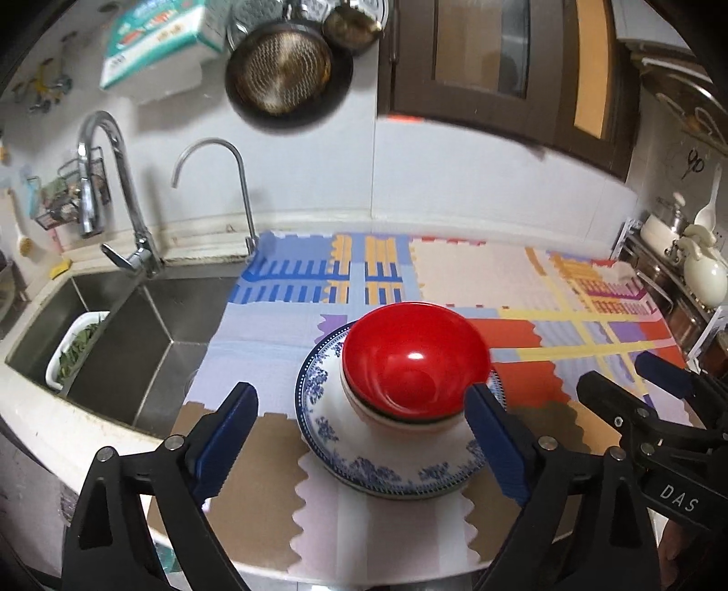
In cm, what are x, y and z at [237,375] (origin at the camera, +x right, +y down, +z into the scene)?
(-14.6, 7.9, 30.4)

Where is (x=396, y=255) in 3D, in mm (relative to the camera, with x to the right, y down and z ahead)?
(67, -100, 512)

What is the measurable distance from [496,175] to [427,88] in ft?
0.728

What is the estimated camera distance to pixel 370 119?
413 mm

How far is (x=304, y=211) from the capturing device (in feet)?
1.752

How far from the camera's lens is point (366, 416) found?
198 millimetres

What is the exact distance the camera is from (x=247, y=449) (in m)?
0.234

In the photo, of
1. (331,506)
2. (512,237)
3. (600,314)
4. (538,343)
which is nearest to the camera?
(331,506)

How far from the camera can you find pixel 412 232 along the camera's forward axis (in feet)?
1.806

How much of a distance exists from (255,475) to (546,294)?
0.535m

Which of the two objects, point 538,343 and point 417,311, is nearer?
point 417,311

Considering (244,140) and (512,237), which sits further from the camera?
(512,237)

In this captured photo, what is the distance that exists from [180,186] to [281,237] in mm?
269

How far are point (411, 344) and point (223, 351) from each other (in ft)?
0.790

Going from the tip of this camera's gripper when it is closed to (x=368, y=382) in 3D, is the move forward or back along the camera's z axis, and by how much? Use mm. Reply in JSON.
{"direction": "forward", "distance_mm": 98}

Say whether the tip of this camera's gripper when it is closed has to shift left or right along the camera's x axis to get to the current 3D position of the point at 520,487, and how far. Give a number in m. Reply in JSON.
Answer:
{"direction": "right", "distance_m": 0.047}

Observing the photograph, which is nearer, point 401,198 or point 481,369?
point 481,369

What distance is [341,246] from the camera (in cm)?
52.1

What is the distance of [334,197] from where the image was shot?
1.696 ft

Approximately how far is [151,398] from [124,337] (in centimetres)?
14.9

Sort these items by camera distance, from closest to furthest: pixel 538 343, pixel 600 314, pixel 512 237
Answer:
pixel 538 343
pixel 600 314
pixel 512 237

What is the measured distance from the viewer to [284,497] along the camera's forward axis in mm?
202

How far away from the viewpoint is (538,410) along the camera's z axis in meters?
0.268

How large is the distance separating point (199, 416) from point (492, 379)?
328mm

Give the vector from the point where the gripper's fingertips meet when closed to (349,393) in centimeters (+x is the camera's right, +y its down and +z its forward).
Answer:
(-0.8, 2.9, 7.2)

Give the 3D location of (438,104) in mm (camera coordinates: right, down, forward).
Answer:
(149, -393, 415)

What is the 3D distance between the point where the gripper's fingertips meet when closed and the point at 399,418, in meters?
0.070
